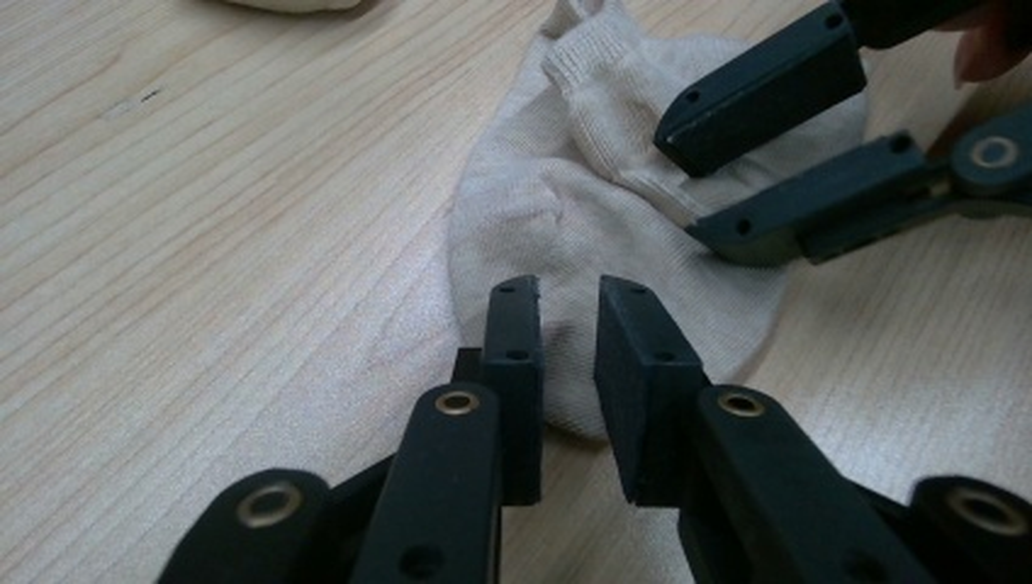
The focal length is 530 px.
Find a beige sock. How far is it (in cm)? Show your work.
Position in the image: (578, 205)
Opposite edges: (473, 151), (779, 295)
Span in pixels = √((779 - 473)² + (295 - 151)²) = 338 px
Real span ≈ 7.9 cm
Depth = focal length × real span / span in pixels = 530 × 7.9 / 338 = 12.4 cm
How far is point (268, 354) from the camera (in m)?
0.116
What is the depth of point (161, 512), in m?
0.102
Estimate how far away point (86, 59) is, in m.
0.156
